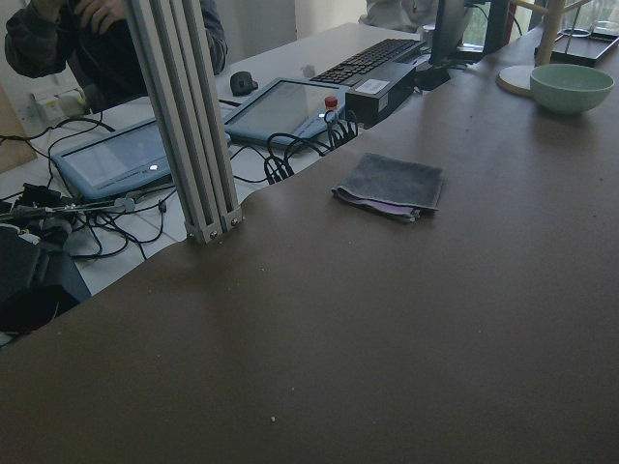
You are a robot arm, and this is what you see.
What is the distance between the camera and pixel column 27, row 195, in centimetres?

around 71.2 cm

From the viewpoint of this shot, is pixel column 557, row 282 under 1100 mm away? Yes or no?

yes

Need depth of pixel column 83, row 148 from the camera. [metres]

around 0.898 m

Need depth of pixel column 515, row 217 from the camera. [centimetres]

around 56.2 cm

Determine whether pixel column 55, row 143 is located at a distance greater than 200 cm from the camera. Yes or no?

no

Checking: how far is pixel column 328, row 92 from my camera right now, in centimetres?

around 108.1 cm

